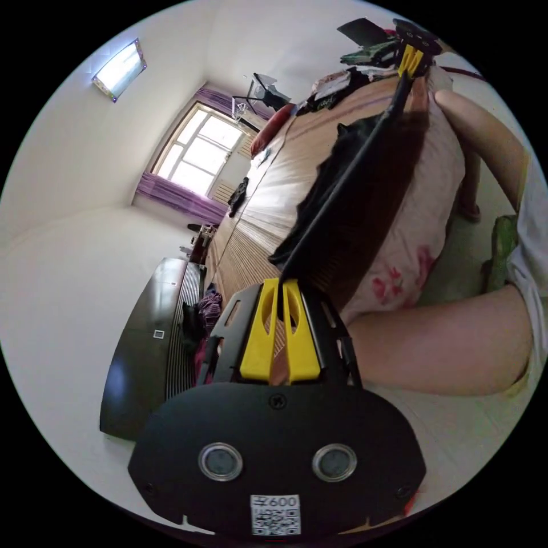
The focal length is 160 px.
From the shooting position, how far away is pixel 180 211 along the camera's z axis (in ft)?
14.859

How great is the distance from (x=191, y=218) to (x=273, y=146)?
427.9 cm

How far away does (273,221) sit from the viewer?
38.45 inches

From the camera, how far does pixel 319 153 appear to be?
2.472 feet

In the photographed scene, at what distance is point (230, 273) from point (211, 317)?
419mm

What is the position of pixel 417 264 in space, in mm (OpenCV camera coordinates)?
(396, -43, 350)

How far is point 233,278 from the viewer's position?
4.230ft

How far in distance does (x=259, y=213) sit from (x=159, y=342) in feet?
5.169

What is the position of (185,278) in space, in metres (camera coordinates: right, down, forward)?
(-1.655, -0.015, 2.599)

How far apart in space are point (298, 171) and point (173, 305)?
211.8 cm

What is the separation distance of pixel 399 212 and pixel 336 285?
0.298m

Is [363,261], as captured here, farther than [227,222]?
No

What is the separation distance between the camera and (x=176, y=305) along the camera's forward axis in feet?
6.273

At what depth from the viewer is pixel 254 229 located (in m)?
1.203

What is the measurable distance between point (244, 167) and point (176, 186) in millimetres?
2394

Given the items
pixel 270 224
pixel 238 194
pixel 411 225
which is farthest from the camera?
pixel 238 194

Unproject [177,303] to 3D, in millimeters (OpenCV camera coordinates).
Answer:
(-1380, 327, 1957)

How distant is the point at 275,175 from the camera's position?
1215 mm

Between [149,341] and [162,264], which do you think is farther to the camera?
[162,264]

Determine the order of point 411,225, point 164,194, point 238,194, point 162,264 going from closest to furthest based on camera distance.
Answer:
point 411,225 → point 238,194 → point 162,264 → point 164,194

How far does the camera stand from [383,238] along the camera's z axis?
398 mm

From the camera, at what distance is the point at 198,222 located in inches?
192.99

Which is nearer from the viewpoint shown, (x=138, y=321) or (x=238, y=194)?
(x=138, y=321)
